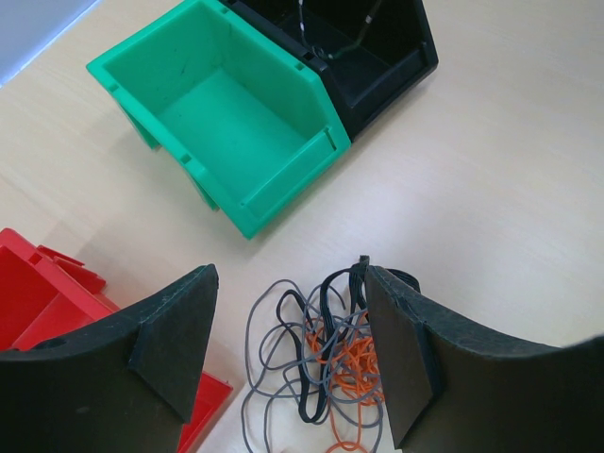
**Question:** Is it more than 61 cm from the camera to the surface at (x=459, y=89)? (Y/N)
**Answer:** N.

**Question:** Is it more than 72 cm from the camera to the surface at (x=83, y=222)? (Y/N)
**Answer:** N.

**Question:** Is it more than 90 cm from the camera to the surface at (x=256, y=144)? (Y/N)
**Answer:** N.

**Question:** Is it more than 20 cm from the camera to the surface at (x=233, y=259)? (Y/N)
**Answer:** Y.

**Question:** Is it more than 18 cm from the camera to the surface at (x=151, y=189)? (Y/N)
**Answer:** Y.

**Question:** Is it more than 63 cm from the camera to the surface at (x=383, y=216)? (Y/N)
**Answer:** N.

